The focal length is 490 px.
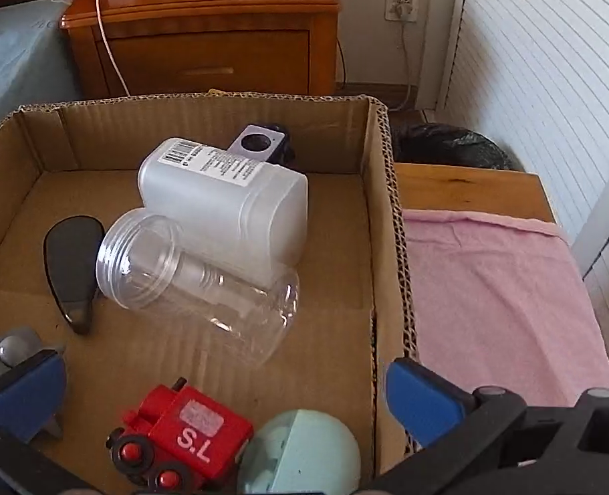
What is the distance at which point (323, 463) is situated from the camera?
0.192 m

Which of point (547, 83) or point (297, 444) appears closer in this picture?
point (297, 444)

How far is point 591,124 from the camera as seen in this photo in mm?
592

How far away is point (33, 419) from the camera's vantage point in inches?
3.95

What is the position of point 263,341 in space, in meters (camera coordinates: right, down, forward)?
(-0.020, 0.048, 0.250)

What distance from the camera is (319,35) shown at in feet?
2.580

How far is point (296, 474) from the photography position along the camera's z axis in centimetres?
18.9

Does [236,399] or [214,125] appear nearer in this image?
[236,399]

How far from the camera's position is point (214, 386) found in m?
0.235

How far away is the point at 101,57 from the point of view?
785 mm

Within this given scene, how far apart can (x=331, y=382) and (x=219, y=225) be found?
0.094 m

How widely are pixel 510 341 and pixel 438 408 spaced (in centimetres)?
18.9

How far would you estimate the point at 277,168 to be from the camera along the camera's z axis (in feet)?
0.808

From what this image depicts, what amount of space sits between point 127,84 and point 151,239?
27.99 inches

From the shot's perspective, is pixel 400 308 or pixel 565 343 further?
pixel 565 343

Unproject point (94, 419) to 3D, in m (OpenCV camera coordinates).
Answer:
(-0.101, 0.086, 0.219)
